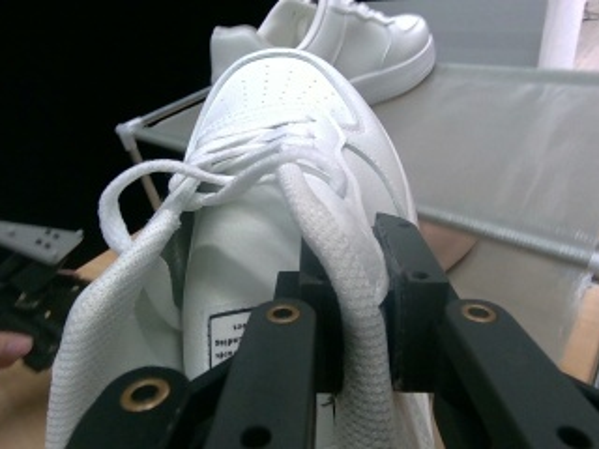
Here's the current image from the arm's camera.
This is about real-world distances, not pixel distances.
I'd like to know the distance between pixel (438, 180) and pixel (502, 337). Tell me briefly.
approx 223 mm

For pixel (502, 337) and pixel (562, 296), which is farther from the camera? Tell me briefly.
The farther one is pixel (562, 296).

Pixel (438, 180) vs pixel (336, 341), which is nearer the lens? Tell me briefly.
Pixel (336, 341) sits closer.

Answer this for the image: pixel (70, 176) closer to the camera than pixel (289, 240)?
No.

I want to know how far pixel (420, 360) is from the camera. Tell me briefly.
Around 77 mm.

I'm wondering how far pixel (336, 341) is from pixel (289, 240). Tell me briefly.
My estimate is 48 mm.

